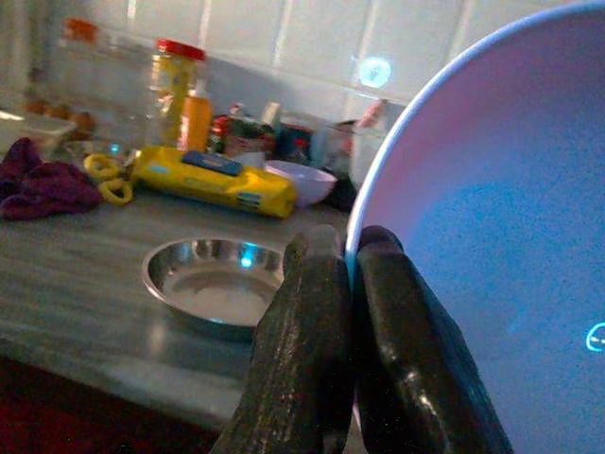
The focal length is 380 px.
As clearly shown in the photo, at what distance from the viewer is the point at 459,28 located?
0.788m

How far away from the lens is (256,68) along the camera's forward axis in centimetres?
87.6

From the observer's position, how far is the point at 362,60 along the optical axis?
0.835 metres

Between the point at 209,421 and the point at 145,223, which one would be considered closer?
the point at 209,421

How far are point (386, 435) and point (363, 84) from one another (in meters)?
0.862

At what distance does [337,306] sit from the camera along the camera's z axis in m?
0.064

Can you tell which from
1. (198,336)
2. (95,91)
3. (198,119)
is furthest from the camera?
(95,91)

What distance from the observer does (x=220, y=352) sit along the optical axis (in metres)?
0.275

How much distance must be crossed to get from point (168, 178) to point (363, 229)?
1.683 feet

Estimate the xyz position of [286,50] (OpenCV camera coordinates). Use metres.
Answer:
(-0.032, -0.377, 0.856)

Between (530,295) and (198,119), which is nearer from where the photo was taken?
(530,295)

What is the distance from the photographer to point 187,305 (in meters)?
0.312

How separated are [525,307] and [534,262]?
16 millimetres

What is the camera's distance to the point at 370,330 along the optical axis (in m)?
0.064

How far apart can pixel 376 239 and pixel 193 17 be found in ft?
3.116

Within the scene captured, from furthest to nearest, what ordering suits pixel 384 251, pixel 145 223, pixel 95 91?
1. pixel 95 91
2. pixel 145 223
3. pixel 384 251

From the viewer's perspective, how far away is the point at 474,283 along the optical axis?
0.126 metres

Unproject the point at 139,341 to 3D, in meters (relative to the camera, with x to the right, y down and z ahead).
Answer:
(-0.114, 0.087, 0.267)

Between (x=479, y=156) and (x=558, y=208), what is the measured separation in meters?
0.034

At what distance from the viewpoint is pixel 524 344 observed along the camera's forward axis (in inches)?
5.16

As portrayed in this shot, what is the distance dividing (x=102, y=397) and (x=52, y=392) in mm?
39

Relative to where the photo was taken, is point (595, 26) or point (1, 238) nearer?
point (595, 26)

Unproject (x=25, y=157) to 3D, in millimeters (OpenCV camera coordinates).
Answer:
(-331, -72, 455)
